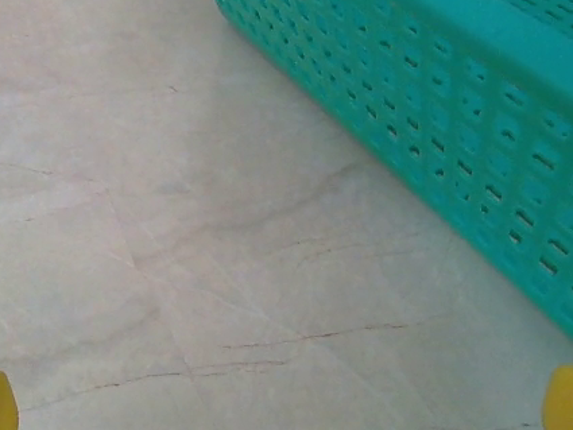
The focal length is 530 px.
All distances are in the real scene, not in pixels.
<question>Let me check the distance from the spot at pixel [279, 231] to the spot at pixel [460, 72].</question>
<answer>approximately 9.1 cm</answer>
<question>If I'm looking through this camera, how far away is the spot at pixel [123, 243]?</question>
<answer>approximately 19.4 cm</answer>
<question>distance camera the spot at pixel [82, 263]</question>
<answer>approximately 18.9 cm</answer>
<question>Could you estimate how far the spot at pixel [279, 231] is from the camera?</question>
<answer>approximately 19.5 cm</answer>
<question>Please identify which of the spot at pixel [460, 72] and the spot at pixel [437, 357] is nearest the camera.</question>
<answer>the spot at pixel [460, 72]</answer>
